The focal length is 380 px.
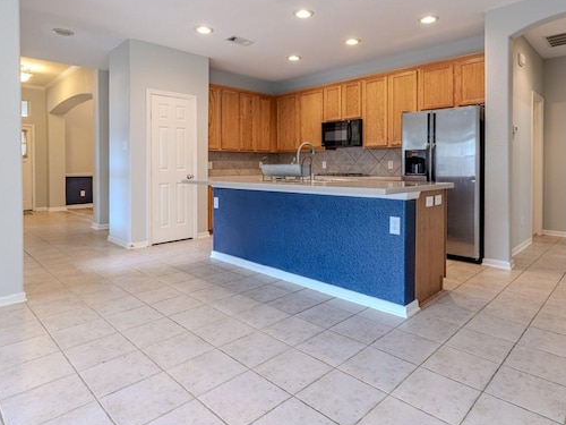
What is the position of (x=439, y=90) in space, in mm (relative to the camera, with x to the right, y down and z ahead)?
(2004, -1560, 4782)

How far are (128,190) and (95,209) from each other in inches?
82.7

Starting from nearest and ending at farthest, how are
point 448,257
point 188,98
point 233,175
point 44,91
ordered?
point 448,257
point 188,98
point 233,175
point 44,91

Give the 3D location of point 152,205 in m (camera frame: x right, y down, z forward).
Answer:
(-1.78, -0.09, 5.38)

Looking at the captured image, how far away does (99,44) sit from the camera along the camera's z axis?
17.0 ft

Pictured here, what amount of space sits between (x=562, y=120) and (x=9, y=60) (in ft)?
21.9

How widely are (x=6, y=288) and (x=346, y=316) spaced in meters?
2.61

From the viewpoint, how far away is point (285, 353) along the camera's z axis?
2.23 meters

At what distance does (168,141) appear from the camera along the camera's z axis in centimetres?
546

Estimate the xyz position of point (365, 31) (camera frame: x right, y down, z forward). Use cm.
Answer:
(99, -218, 454)

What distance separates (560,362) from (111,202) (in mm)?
5569

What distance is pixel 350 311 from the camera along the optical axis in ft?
9.37

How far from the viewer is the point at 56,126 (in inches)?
375

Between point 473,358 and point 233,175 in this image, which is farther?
point 233,175

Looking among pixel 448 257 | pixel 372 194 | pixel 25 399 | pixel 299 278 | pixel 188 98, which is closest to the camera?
pixel 25 399

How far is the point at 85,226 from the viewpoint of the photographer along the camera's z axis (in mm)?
7306

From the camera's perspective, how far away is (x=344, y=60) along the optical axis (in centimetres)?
584

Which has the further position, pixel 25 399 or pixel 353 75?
pixel 353 75

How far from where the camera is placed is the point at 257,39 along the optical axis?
4.89 metres

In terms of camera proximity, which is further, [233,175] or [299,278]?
[233,175]

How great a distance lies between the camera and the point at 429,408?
1.68 meters

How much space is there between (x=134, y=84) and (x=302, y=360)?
432cm

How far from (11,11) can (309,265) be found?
3.05 meters
